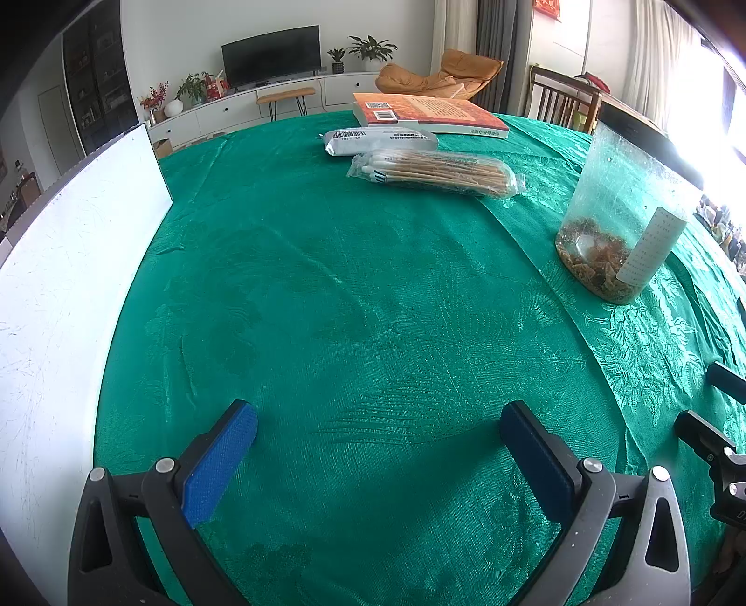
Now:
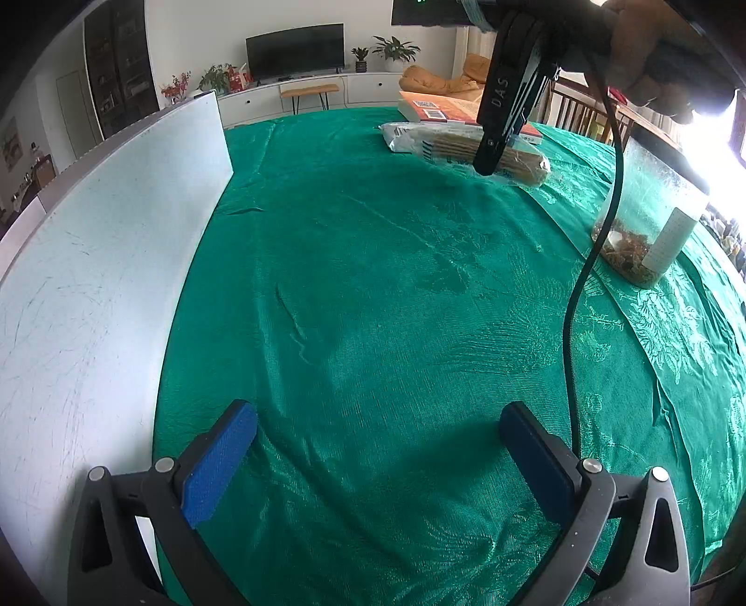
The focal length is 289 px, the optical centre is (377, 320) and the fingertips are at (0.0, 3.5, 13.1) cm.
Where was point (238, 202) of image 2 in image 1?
[168, 239]
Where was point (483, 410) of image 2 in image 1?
[369, 487]
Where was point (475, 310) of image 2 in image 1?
[377, 363]
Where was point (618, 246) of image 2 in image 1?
[589, 256]
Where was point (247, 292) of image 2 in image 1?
[157, 347]
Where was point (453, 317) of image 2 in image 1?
[348, 374]
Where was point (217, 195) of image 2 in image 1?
[152, 232]
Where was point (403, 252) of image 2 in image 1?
[305, 292]
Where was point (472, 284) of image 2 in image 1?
[379, 328]
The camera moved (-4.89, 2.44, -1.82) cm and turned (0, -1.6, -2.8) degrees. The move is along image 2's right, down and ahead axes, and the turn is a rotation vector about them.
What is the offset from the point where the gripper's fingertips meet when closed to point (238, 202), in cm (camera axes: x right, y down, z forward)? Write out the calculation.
Same point in image 1: (168, 239)
Lens distortion: too large to triangulate
Depth by eye ~ 21.1 cm
Right of the camera ~ -11.9 cm
Down from the camera ~ -10.1 cm
From the fingertips = (right, down, depth) - fingertips = (-11.9, -10.1, 21.1) - (0.0, 3.5, 13.1) = (-11.9, -13.6, 8.0) cm
Between the fingers? no
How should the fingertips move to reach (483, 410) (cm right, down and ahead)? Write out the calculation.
Same point in image 1: (369, 487)
Lens distortion: too large to triangulate
Depth by eye ~ 11.3 cm
Right of the camera ~ 4.5 cm
Down from the camera ~ 3.9 cm
From the fingertips = (right, down, depth) - fingertips = (4.5, 3.9, 11.3) - (0.0, 3.5, 13.1) = (4.5, 0.4, -1.8) cm
Between the fingers? maybe
